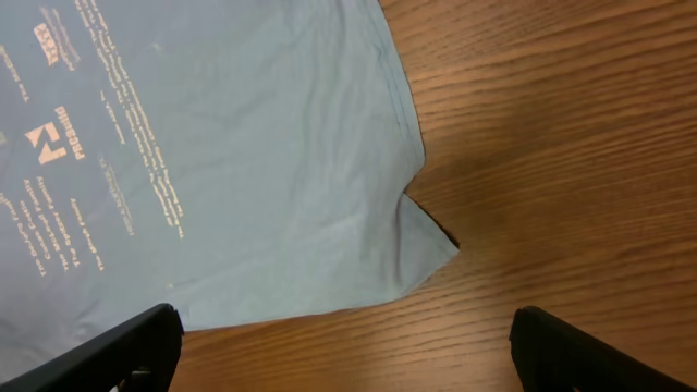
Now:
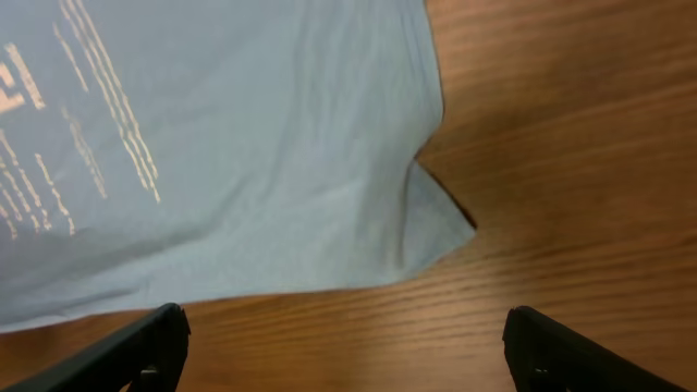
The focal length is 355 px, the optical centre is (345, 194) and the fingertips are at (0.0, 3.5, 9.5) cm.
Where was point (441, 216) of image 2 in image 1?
[429, 238]
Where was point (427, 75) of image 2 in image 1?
[410, 128]
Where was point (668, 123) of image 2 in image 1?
[594, 162]
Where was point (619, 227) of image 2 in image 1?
[568, 245]
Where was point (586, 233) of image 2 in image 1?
[543, 251]
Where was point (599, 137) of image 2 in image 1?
[545, 175]
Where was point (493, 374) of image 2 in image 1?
[480, 381]
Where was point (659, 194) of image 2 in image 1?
[595, 218]
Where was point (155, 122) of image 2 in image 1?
[182, 169]
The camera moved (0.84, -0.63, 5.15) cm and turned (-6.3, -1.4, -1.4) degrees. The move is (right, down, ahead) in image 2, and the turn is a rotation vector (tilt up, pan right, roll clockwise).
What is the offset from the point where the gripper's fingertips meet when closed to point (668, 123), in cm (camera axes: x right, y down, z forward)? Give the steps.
In image 1: (594, 162)
Lens distortion: small
With the camera's turn undone = (594, 162) rotated by (6.3, 1.4, 1.4) degrees = (612, 128)
Shift in x = 612 - 668 = -56 px
Pixels from centre = 612 - 345 = 267 px
Depth = (focal length * move right - pixels from centre * move ahead) / shift = (355 * 0.84 - 267 * 5.15) / (-56) = (298.2 - 1375.05) / (-56) = -1076.85 / (-56) = 19.2 cm
Right of the camera ~ 17.7 cm
Down from the camera ~ -3.9 cm
From the fingertips = (right, down, depth) - fingertips = (17.7, -3.9, 19.2) - (0.0, 3.5, 9.5) = (17.7, -7.4, 9.7) cm
Is that point where the fingertips would close? no
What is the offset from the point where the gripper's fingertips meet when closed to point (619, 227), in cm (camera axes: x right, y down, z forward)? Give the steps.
In image 1: (568, 245)
Lens distortion: small
With the camera's turn undone = (568, 245) rotated by (6.3, 1.4, 1.4) degrees = (577, 212)
Shift in x = 577 - 619 = -42 px
Pixels from centre = 577 - 345 = 232 px
Depth = (focal length * move right - pixels from centre * move ahead) / shift = (355 * 0.84 - 232 * 5.15) / (-42) = (298.2 - 1194.8) / (-42) = -896.6 / (-42) = 21.3 cm
Right of the camera ~ 16.7 cm
Down from the camera ~ 2.0 cm
From the fingertips = (right, down, depth) - fingertips = (16.7, 2.0, 21.3) - (0.0, 3.5, 9.5) = (16.7, -1.5, 11.8) cm
Is that point where the fingertips would close? no
